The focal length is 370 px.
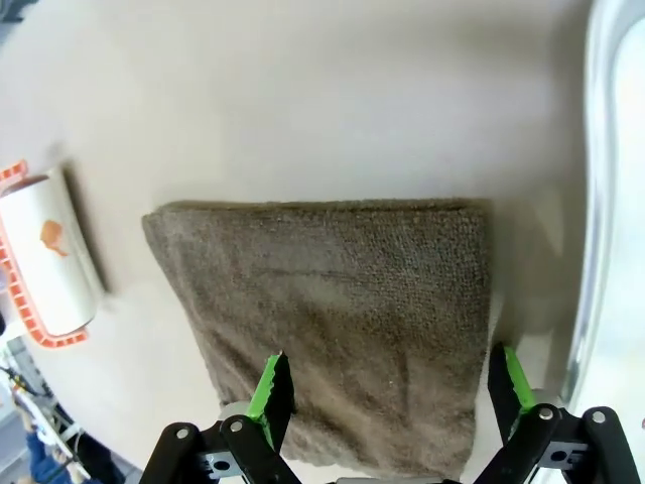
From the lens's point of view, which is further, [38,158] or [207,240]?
[38,158]

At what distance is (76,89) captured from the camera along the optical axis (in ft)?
0.577

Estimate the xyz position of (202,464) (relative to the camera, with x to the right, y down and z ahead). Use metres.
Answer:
(-0.033, 0.060, 0.090)

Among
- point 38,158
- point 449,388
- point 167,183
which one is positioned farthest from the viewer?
point 38,158

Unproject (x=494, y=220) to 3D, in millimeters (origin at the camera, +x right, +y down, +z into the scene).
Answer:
(59, -11, 112)

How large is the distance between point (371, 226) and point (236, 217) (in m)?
0.058

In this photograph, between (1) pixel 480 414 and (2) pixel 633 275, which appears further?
(1) pixel 480 414

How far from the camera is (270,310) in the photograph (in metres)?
0.165

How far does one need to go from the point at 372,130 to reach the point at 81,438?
228.9cm

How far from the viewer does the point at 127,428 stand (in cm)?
37.7

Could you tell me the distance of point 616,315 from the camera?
10.3 cm

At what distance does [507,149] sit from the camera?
0.334 ft

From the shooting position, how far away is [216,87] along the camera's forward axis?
13.7 cm

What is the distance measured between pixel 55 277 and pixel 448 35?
9.94 inches

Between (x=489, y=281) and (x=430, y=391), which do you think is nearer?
(x=489, y=281)

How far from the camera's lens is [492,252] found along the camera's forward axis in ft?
0.381

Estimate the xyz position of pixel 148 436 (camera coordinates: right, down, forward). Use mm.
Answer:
(-189, 206, 349)

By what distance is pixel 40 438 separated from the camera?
1584 millimetres

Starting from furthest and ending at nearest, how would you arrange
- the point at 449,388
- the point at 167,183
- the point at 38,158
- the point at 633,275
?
the point at 38,158 → the point at 167,183 → the point at 449,388 → the point at 633,275

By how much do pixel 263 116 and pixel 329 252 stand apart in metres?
0.058

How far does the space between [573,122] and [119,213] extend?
0.226 meters

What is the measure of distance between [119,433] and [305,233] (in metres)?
0.457

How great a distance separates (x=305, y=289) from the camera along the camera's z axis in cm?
15.2
